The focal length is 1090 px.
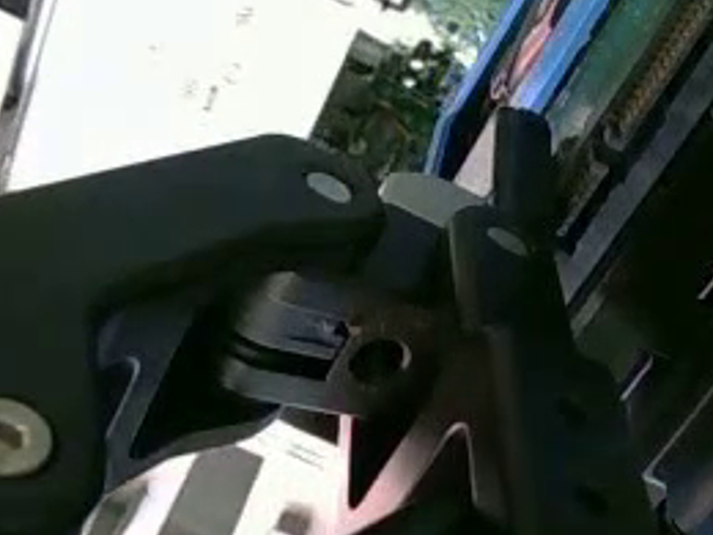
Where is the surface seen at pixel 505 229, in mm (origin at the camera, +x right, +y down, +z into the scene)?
(16, -4, 117)

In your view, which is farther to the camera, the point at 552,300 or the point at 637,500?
the point at 552,300

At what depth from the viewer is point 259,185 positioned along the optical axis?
108 millimetres

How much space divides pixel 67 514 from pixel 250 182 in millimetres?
45

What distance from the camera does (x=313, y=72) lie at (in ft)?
0.998

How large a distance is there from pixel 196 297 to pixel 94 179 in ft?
0.046

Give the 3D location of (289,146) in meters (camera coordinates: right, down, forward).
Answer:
(-0.007, -0.013, 0.116)

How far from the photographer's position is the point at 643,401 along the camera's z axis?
137mm

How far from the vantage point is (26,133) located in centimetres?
33.3

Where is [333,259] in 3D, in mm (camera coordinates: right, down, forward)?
(-2, -1, 107)

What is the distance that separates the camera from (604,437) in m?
0.089

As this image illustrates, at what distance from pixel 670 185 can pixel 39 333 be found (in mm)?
78

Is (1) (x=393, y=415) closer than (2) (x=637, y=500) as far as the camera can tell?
No

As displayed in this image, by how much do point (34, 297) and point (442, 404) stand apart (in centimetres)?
3.6

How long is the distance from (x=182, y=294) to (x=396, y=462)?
0.027 m

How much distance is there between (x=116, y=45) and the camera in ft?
1.026

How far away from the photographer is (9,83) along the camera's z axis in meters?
0.317

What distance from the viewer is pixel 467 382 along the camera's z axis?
0.313ft

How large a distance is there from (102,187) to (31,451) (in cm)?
3.2

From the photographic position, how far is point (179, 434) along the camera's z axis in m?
0.105
